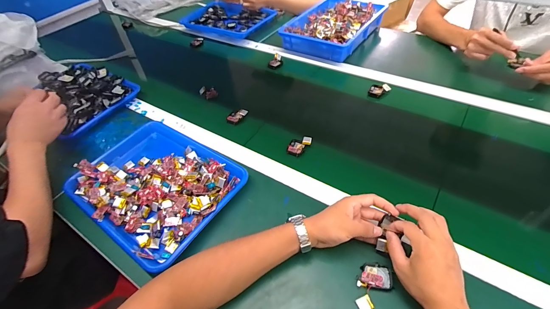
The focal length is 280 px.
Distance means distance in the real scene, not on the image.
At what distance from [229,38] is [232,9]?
221 millimetres

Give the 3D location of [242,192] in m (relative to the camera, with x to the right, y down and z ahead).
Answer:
(-0.063, 0.074, 0.541)

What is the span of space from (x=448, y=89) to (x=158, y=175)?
763mm

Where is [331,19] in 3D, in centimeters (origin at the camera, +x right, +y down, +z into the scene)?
(19.4, -46.1, 94.6)

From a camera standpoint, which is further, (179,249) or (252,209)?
(252,209)

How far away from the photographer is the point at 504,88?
2.395 feet

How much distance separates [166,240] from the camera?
0.491 m

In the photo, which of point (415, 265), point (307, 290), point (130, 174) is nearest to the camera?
point (415, 265)

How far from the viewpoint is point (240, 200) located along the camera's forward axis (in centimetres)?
53.3

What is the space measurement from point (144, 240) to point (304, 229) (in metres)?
0.292

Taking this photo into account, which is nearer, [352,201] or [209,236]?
[352,201]

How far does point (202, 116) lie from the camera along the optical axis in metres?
0.714

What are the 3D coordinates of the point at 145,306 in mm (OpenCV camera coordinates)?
(-164, 193, 351)

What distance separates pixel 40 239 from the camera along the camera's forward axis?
1.572ft

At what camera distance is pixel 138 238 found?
500 millimetres

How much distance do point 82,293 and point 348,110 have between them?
77.0 cm

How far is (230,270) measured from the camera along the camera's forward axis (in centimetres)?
39.5

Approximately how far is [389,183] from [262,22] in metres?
0.751

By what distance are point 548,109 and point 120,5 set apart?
1576 millimetres

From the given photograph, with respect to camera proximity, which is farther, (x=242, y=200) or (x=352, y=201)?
(x=242, y=200)

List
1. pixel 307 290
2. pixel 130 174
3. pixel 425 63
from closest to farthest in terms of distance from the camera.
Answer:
1. pixel 307 290
2. pixel 130 174
3. pixel 425 63

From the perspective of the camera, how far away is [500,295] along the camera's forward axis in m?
0.404

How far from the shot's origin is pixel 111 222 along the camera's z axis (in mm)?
516
